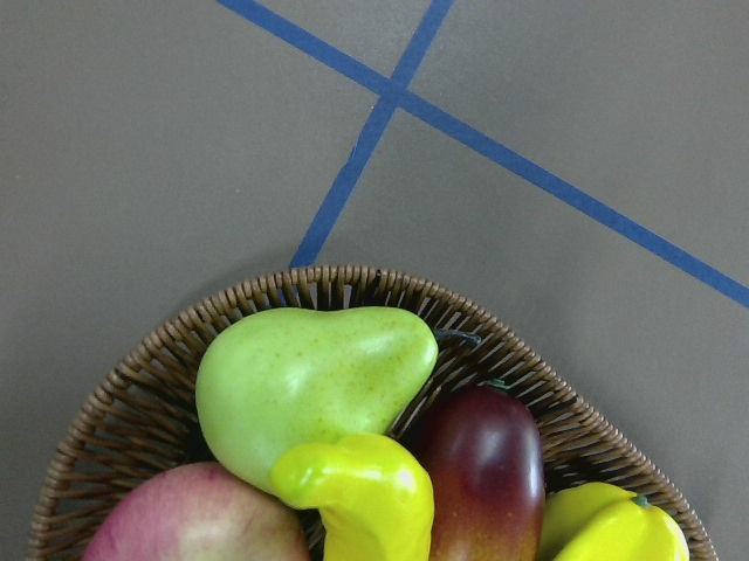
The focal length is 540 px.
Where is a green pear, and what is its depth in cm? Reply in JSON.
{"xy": [293, 376], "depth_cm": 18.5}
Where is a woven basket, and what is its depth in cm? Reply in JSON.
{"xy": [134, 429], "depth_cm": 22.4}
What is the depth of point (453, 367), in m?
0.25
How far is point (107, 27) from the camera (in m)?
0.26
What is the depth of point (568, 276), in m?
0.29
